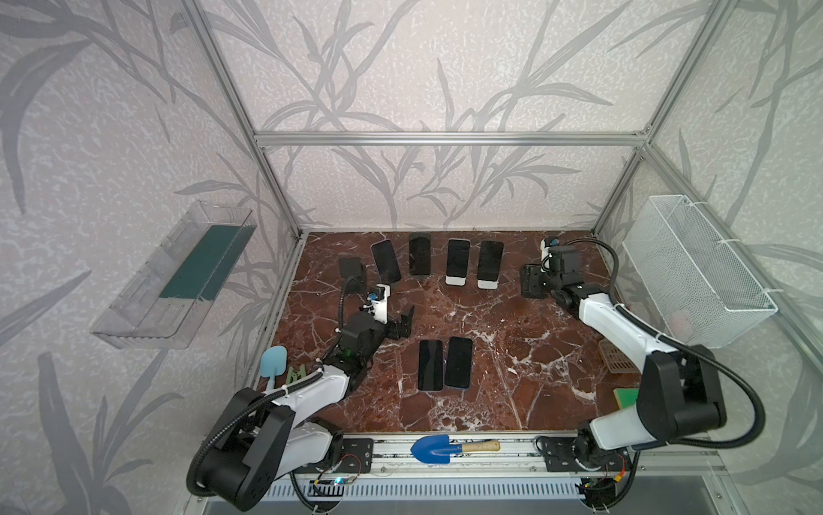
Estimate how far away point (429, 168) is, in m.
1.08
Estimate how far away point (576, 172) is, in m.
1.10
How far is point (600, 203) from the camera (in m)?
1.20
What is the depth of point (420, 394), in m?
0.85
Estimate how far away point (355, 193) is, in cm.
116.2
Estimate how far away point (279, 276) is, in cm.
117.1
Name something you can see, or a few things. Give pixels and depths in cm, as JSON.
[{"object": "dark phone", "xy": [489, 274], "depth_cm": 105.1}, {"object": "white stand", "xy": [482, 284], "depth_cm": 107.5}]
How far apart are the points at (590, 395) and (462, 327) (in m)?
0.39
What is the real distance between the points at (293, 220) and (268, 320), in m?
0.40
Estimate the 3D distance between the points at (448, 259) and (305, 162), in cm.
57.5
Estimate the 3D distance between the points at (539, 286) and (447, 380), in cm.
35.8
